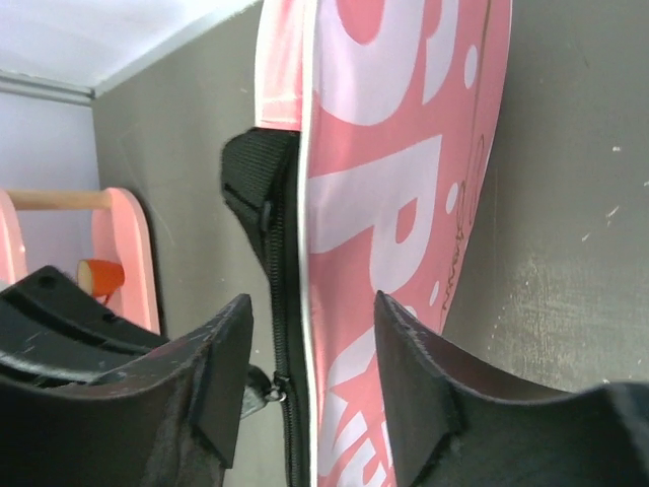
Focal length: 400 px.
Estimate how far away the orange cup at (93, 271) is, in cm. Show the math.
Real span ≈ 7.0 cm
Edge pixels: (79, 262), (118, 288)
Apparent span = √((118 − 79)² + (288 − 262)²) = 47 px
Distance = focal length × real span ÷ apparent span = 400 × 7.0 ÷ 47 = 59.6 cm
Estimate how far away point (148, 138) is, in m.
0.63
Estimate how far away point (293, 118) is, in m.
0.12
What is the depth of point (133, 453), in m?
0.06
